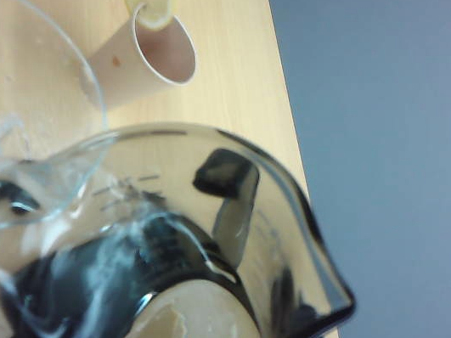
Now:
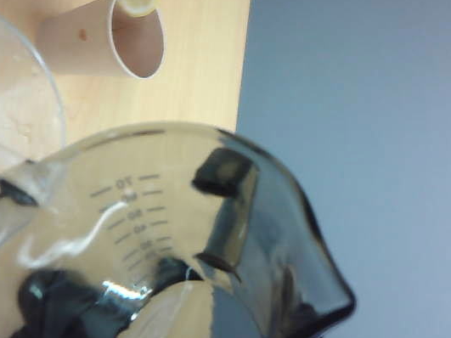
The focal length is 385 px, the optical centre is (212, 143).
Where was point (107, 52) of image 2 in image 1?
[142, 68]
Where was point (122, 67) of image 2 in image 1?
[161, 78]
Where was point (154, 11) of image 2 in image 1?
[173, 18]
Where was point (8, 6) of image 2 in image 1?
[47, 61]
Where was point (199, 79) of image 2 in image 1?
[241, 84]
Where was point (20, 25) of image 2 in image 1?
[62, 74]
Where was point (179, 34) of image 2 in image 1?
[209, 47]
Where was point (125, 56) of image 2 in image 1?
[161, 73]
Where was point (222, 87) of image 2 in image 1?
[266, 87]
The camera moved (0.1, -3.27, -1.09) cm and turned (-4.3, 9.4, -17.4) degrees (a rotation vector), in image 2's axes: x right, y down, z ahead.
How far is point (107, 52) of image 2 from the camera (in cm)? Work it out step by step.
Match in image 1: (142, 68)
Lens distortion: small
Corrected for the turn = (142, 68) rotated by (4.3, -9.4, 17.4) degrees = (105, 6)
Disparity in y = 6 − 52 = -46 px
Pixels from centre = 6 − 143 = -137 px
Depth = (focal length × move down − pixels from centre × move ahead) / disparity = (385 × (-3.27) − (-137) × (-1.09)) / (-46) = (-1258.95 − 149.33) / (-46) = -1408.28 / (-46) = 30.6 cm
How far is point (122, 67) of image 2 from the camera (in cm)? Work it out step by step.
Match in image 1: (161, 78)
Lens distortion: small
Corrected for the turn = (161, 78) rotated by (4.3, -9.4, 17.4) degrees = (122, 23)
Disparity in y = 23 − 67 = -44 px
Pixels from centre = 23 − 143 = -120 px
Depth = (focal length × move down − pixels from centre × move ahead) / disparity = (385 × (-3.27) − (-120) × (-1.09)) / (-44) = (-1258.95 − 130.8) / (-44) = -1389.75 / (-44) = 31.6 cm
